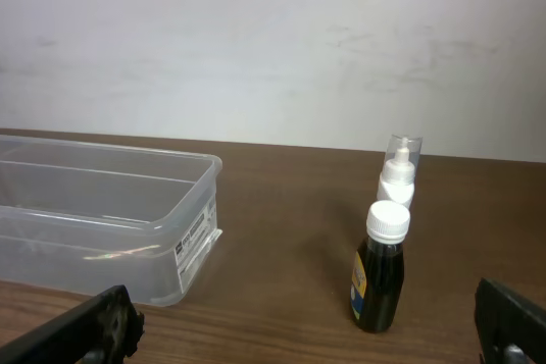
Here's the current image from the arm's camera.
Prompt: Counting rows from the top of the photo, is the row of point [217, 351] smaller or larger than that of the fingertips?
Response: larger

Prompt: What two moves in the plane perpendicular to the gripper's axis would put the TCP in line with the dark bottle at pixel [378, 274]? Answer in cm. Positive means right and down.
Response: [6.6, 9.7]

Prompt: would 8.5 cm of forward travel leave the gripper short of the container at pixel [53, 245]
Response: yes

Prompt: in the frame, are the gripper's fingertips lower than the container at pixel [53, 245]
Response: yes

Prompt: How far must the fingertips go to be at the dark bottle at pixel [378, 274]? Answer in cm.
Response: 17.4

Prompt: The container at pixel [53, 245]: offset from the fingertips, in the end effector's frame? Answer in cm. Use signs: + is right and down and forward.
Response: [-20.2, 9.4, 15.9]

